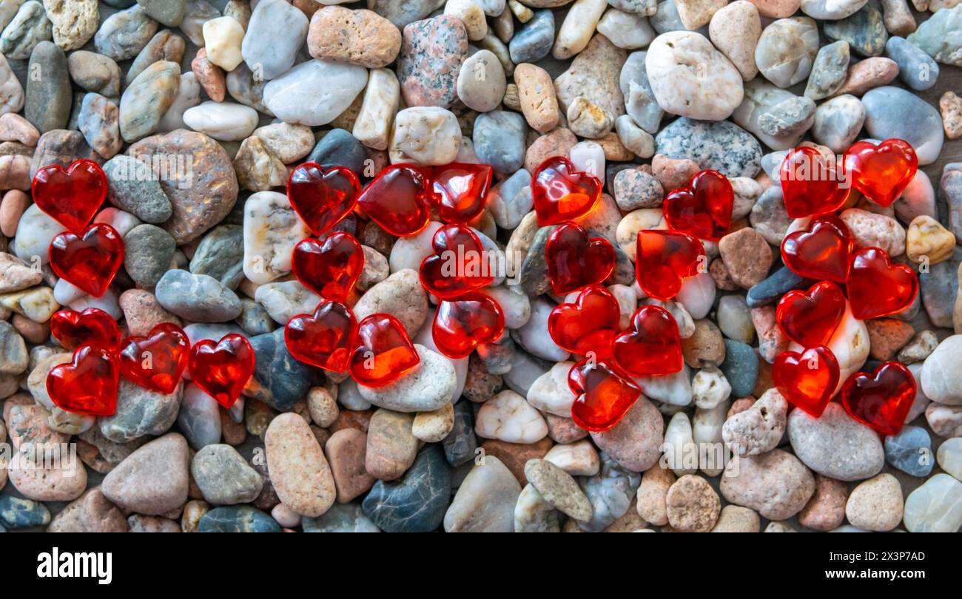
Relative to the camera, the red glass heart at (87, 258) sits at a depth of 14.8 in.
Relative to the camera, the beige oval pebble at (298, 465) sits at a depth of 14.7 in.
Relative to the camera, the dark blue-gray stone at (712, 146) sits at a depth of 15.1 in.
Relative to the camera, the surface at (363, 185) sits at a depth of 15.3 in.
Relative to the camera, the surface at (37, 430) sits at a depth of 14.9 in.
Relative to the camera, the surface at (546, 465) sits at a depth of 14.7 in.
